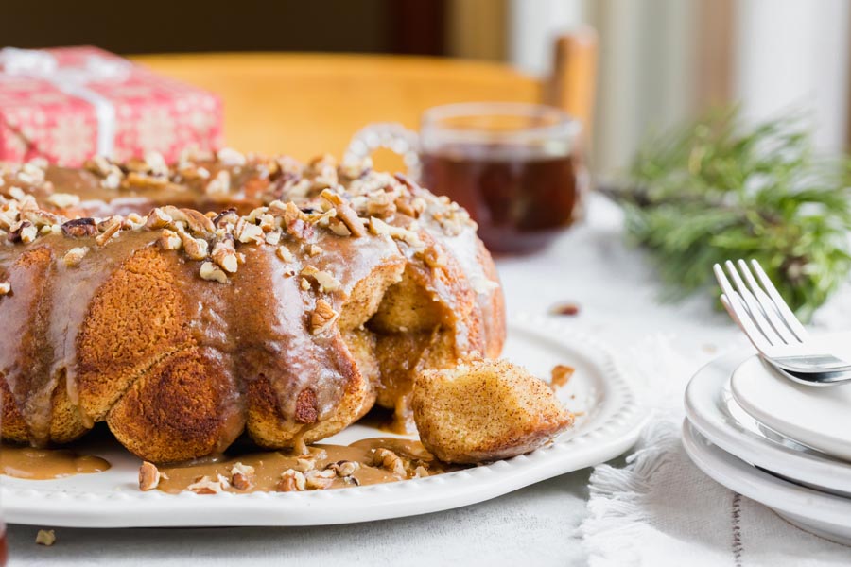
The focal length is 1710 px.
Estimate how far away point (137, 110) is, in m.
0.903
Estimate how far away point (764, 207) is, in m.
0.914
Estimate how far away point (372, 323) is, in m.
0.700
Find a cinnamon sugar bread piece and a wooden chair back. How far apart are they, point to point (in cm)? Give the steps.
Cinnamon sugar bread piece: pixel (485, 411), depth ~ 64.1 cm
Wooden chair back: pixel (365, 90), depth ~ 125.6 cm
Difference across the image ~ 20.2 cm
Depth difference = 125.6 - 64.1 = 61.5 cm
Straight-line distance = sqrt(difference across the image**2 + depth difference**2) = sqrt(20.2**2 + 61.5**2) = 64.7 cm
